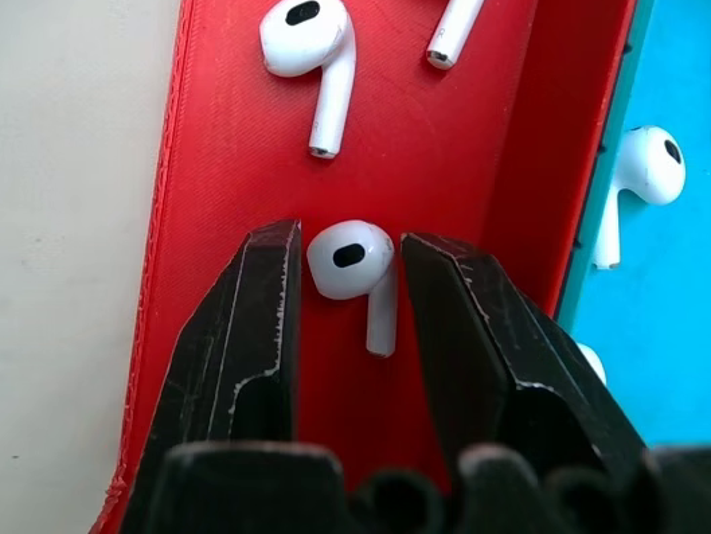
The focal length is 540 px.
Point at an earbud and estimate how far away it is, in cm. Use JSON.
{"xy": [351, 257], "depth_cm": 10.8}
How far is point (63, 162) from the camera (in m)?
0.112
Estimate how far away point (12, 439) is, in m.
0.117
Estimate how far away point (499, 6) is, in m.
0.114
